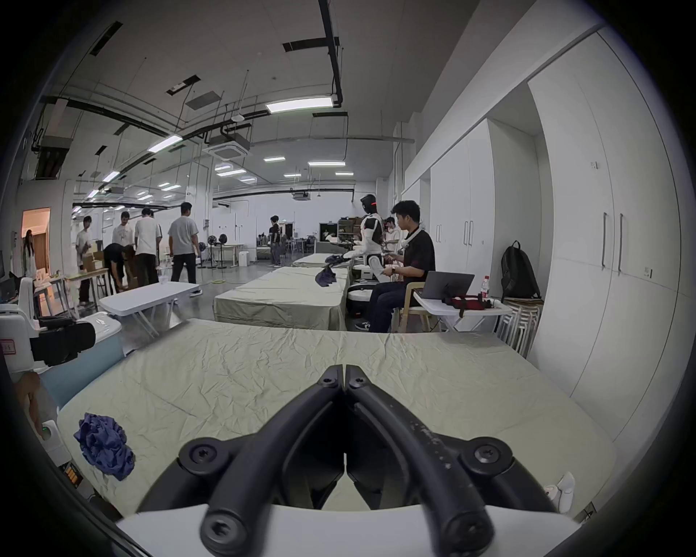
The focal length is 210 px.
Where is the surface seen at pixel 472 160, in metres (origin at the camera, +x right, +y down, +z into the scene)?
(1.337, -1.285, 1.707)

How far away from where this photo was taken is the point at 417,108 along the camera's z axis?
4.646 meters

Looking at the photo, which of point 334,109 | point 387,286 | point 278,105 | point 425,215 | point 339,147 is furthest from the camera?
point 339,147

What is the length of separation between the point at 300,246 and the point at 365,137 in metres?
4.550

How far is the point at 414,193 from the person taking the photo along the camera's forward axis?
13.764 feet

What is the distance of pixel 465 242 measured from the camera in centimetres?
202.2

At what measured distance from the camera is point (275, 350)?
0.889 meters

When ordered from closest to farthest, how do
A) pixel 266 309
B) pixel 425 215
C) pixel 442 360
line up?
pixel 442 360
pixel 266 309
pixel 425 215

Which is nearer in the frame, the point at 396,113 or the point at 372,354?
the point at 372,354

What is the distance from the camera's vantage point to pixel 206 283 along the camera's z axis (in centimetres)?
401.5

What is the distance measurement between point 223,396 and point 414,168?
16.567ft

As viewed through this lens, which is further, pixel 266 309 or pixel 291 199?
pixel 291 199

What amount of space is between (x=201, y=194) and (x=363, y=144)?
6.622 metres

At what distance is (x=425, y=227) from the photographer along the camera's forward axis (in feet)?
12.584

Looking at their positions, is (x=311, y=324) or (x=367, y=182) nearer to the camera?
(x=311, y=324)

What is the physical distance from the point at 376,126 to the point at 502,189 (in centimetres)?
623.6

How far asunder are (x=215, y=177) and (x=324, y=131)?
4902mm

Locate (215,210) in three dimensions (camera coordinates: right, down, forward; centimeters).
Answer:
(-538.5, -281.0, 691.6)

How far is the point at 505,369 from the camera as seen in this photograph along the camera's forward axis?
2.297ft

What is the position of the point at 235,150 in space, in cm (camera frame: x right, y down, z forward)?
(-281.3, -320.8, 394.6)

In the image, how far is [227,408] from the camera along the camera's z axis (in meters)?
0.503

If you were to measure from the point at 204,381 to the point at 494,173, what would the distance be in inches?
95.32

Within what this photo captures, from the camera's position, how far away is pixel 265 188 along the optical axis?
7510 mm
